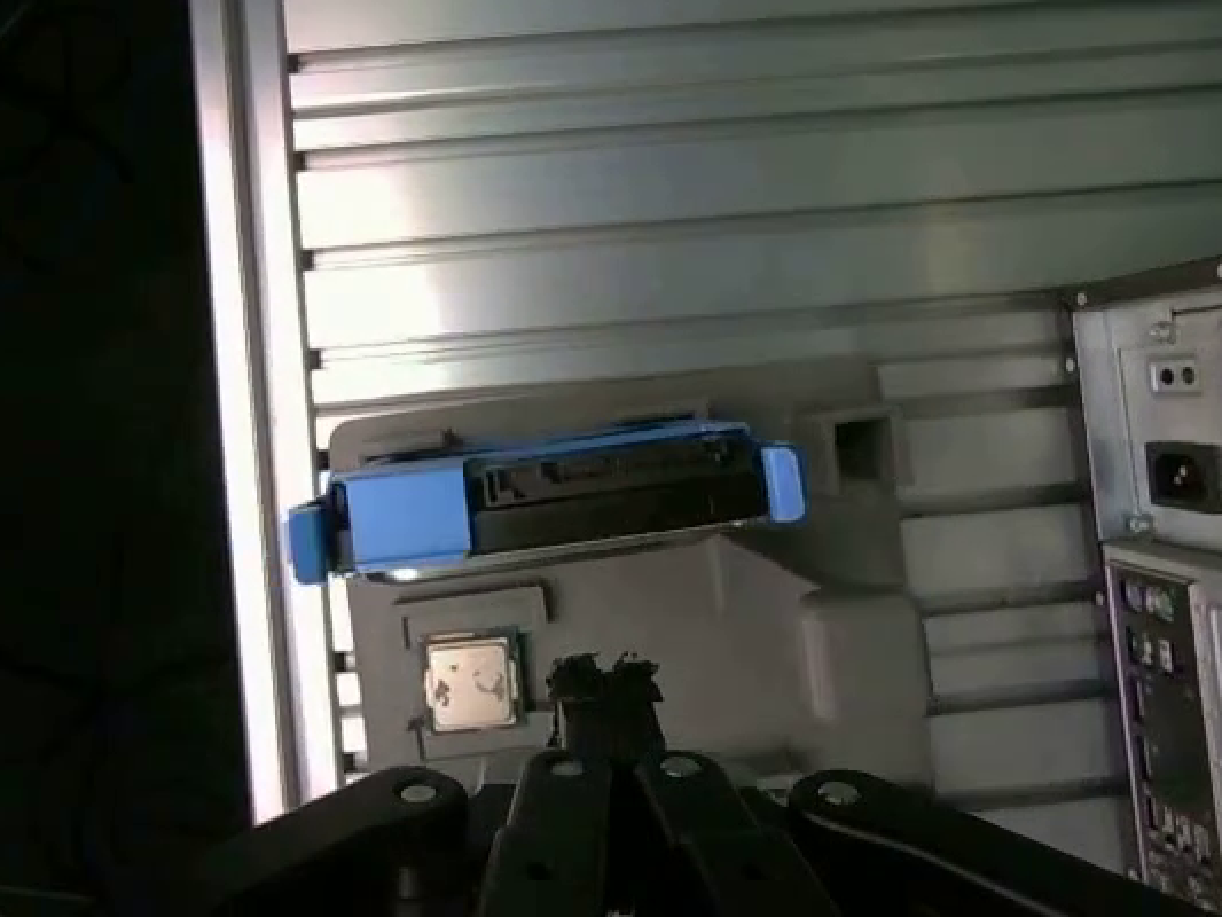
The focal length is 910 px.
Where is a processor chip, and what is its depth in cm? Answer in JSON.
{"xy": [473, 679], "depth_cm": 33.1}
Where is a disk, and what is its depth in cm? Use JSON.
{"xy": [549, 496], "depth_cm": 20.2}
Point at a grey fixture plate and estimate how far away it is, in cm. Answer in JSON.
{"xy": [812, 620], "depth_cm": 21.4}
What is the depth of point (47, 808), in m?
1.140
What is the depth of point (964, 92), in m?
0.365
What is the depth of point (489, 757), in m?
0.335
